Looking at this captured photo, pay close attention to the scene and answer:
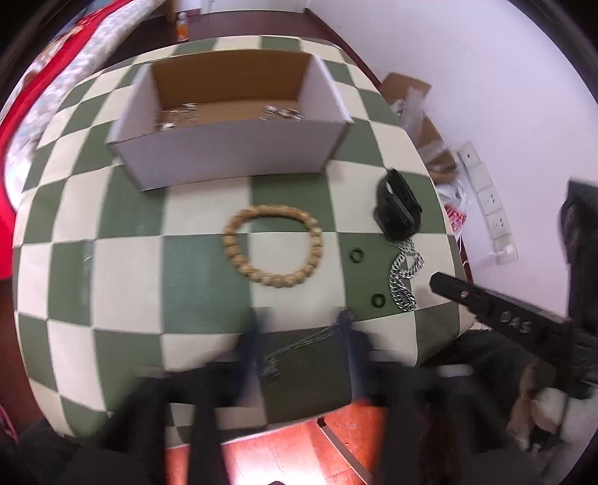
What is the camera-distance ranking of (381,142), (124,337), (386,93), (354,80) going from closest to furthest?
1. (124,337)
2. (381,142)
3. (354,80)
4. (386,93)

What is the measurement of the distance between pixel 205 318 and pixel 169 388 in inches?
3.23

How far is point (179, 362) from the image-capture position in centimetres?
13.0

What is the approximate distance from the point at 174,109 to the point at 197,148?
0.110m

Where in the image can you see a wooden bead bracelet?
(273, 244)

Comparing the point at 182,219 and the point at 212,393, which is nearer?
the point at 212,393

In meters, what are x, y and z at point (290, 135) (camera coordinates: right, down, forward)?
(-0.007, -0.082, 0.144)

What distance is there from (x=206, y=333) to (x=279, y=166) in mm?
139

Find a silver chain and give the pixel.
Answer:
(406, 274)

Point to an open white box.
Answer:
[232,119]

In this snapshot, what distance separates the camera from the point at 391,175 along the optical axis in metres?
0.206

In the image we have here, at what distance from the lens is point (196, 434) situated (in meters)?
0.047

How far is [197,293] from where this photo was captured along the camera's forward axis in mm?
146

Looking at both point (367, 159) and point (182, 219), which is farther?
point (367, 159)

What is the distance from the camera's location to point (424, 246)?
0.205 m

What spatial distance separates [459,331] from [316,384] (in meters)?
0.165

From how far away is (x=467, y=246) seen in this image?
685 mm

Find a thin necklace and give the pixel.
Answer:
(319, 336)

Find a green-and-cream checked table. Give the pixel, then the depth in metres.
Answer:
[131, 261], 0.138 metres

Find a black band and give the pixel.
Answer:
[397,211]

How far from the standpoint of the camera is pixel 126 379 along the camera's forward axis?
114 millimetres

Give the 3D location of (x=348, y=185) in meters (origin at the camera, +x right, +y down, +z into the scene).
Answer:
(0.043, -0.061, 0.199)

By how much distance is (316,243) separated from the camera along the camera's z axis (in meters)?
0.173
